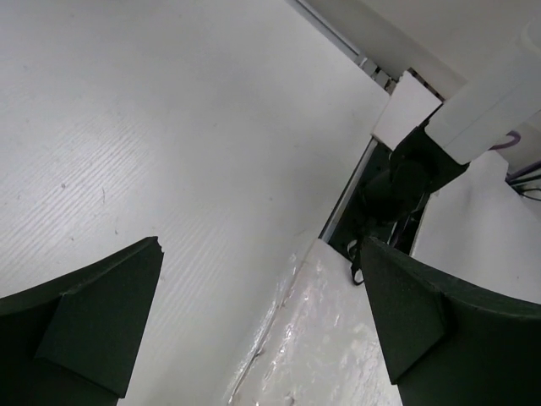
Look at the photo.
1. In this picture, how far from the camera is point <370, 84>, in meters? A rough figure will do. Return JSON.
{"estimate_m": 0.55}
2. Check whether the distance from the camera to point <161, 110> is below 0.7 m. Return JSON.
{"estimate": true}
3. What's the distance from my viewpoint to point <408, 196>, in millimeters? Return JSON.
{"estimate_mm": 361}
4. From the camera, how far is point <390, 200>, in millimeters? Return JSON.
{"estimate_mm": 393}
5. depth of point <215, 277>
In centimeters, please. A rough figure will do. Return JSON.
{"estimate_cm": 33}
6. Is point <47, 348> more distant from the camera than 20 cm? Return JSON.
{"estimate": false}
